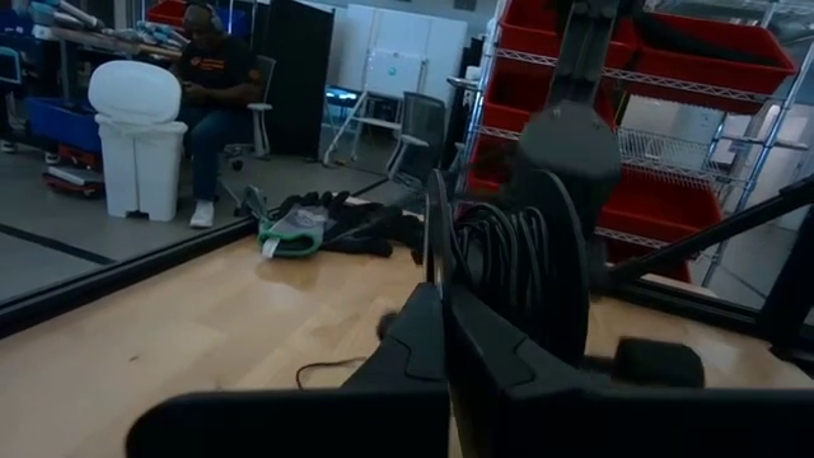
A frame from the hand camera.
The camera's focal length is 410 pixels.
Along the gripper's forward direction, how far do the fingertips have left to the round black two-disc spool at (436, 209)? 3 cm.
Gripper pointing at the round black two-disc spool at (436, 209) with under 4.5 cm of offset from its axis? Yes.
